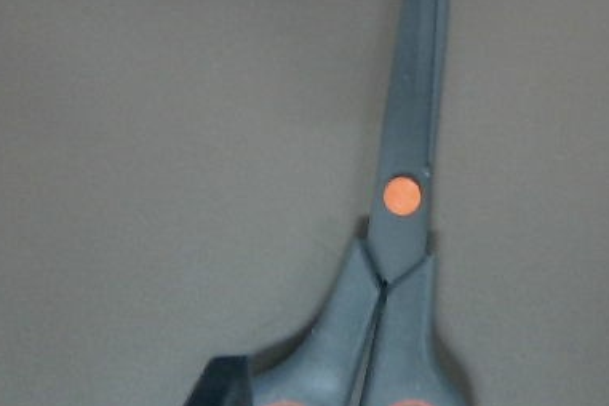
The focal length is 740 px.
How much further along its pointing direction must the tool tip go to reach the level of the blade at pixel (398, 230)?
4.2 cm.
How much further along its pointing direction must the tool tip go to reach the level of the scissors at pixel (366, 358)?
4.1 cm.
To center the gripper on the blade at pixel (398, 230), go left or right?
Left.
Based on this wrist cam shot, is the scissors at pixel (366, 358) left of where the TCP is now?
Yes.
